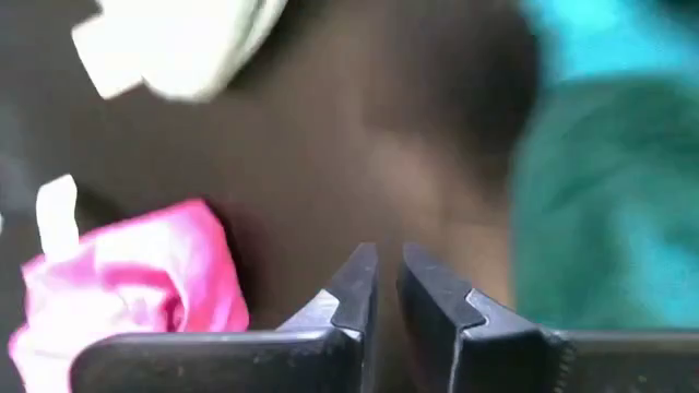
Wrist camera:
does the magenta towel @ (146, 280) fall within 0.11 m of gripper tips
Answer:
No
